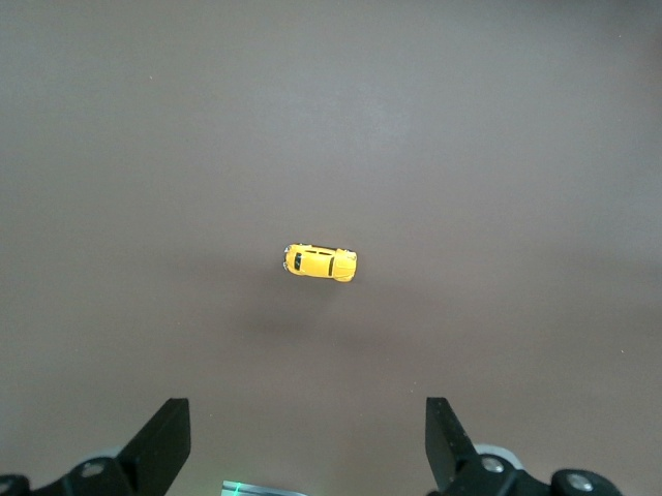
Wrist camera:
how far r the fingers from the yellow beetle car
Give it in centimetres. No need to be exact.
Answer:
approximately 43 centimeters
